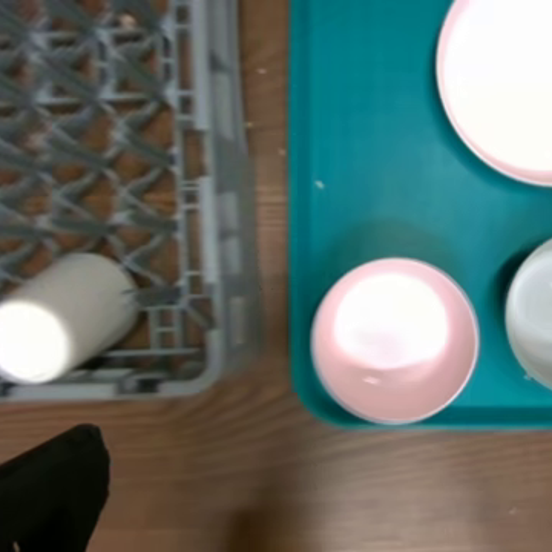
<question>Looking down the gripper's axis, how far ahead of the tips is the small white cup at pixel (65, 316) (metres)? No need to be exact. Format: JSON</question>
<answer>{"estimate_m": 0.19}</answer>
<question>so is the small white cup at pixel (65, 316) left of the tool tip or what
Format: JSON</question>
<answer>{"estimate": true}</answer>
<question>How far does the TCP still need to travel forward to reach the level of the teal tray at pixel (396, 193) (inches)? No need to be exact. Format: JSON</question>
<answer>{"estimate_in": 13}</answer>
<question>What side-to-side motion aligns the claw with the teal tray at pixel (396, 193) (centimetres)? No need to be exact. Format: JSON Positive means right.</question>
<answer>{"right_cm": 4}</answer>
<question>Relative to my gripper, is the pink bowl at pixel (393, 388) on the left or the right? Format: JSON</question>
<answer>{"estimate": "right"}</answer>
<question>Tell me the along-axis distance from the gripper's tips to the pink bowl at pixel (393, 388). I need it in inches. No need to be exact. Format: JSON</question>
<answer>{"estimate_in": 9}</answer>
